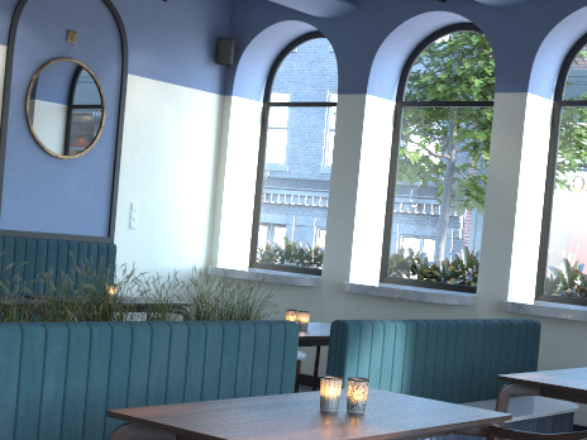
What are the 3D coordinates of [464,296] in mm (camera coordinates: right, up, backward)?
(1403, -627, -9145)

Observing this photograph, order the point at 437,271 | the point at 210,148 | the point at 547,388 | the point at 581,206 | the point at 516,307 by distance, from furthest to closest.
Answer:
the point at 210,148, the point at 437,271, the point at 581,206, the point at 516,307, the point at 547,388

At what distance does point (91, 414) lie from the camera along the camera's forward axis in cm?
440

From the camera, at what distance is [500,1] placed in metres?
9.08

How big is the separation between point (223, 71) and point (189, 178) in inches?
45.2

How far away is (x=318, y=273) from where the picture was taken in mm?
10868

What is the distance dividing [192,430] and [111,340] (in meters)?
1.22

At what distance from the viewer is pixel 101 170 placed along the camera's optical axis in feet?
32.7

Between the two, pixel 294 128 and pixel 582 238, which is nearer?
pixel 582 238

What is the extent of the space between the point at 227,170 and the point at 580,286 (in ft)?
12.2

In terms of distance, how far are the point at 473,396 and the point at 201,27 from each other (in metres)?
5.39

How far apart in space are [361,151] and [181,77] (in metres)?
1.91

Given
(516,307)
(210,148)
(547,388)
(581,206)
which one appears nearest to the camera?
(547,388)

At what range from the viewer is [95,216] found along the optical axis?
995 centimetres

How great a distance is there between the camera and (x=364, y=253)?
1021 centimetres

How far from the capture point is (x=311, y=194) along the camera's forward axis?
11.0 m

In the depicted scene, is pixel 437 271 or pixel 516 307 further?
pixel 437 271

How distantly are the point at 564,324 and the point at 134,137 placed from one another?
4184mm

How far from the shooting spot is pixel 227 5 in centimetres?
1111

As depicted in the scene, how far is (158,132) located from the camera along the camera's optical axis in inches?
413

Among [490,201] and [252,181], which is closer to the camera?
[490,201]

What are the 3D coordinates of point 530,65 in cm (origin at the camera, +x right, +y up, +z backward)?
(191, 124, -907)

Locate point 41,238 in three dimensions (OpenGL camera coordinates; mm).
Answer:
(-2121, -157, -9459)
